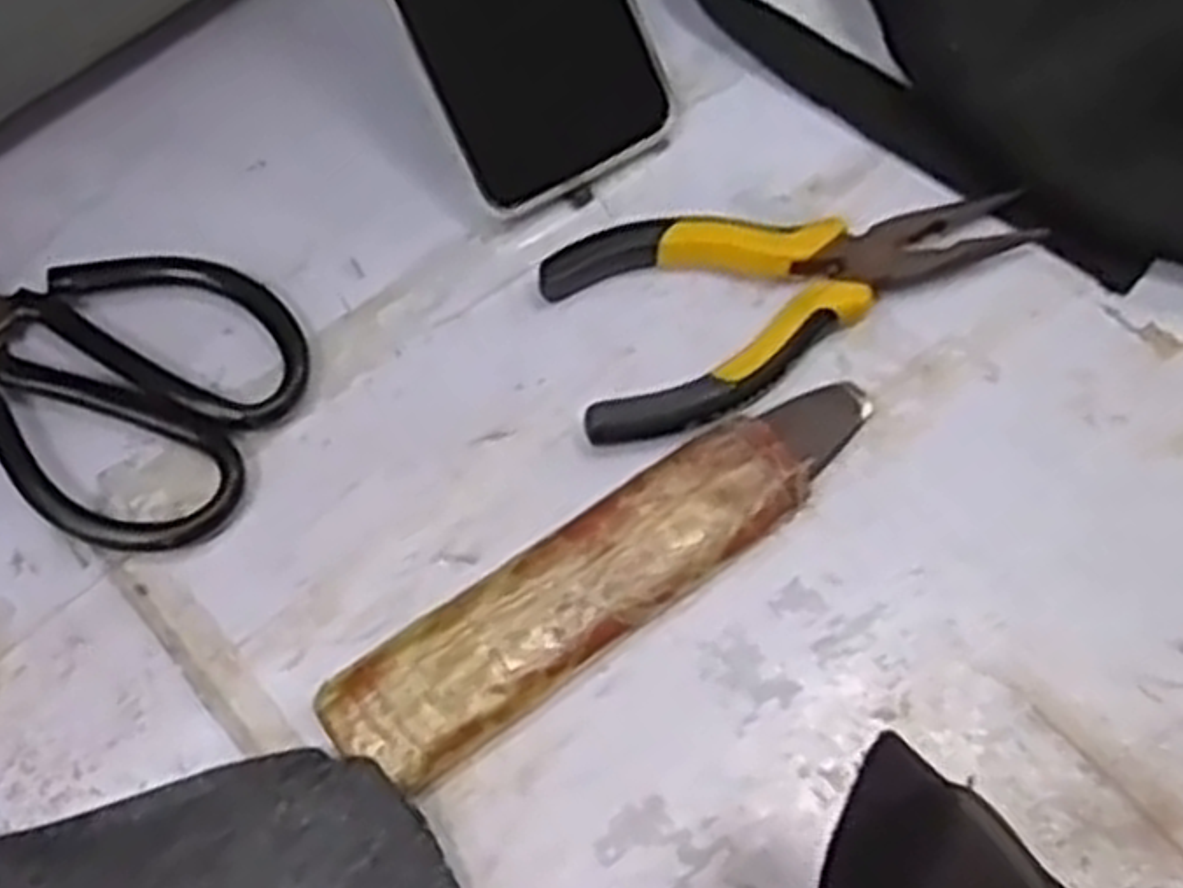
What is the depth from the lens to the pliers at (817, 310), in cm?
42.1
